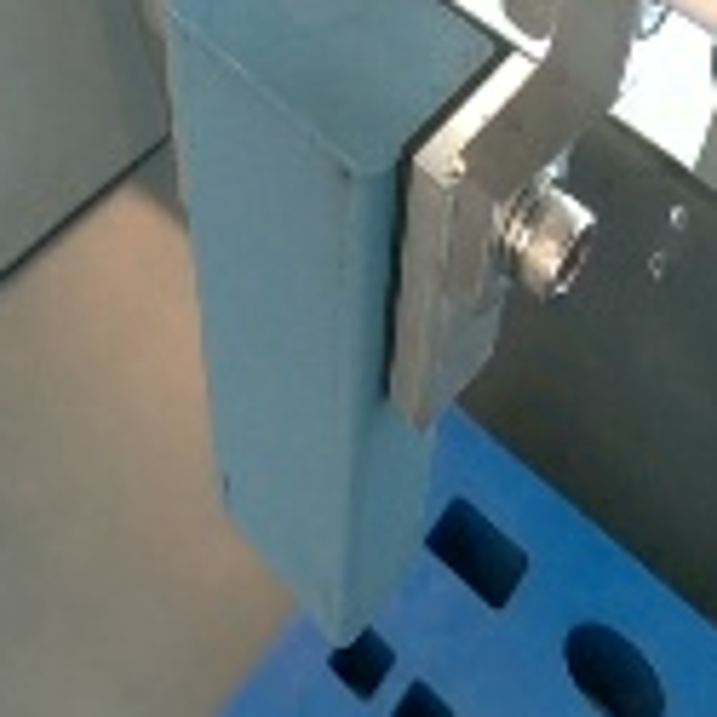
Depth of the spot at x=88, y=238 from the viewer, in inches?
It's about 22.1 in away.
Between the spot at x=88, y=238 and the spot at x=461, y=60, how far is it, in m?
Just about 0.484 m.
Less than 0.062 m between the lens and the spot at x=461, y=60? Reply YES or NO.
NO.
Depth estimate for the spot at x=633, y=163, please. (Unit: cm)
Estimated at 42.1 cm.
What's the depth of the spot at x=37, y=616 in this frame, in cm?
Maybe 43.6 cm.
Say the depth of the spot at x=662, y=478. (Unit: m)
Roughly 0.448 m.
